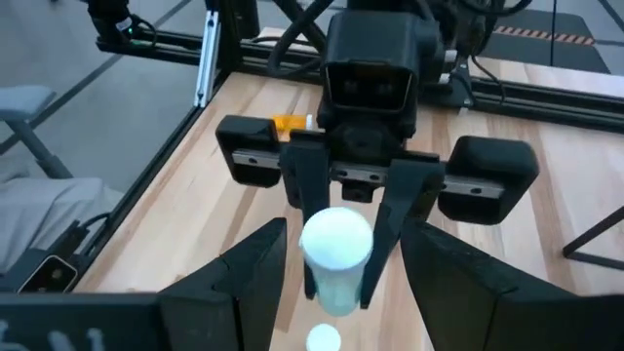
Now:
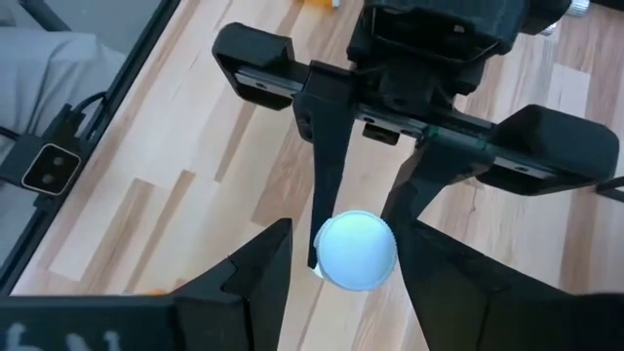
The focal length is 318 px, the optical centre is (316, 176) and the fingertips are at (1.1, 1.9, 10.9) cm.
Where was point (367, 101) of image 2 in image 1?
[339, 159]
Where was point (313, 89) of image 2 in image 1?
[295, 144]
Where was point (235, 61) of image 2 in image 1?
[231, 140]
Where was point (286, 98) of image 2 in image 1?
[274, 171]
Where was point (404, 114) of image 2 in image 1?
[370, 162]
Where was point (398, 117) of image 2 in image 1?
[366, 166]
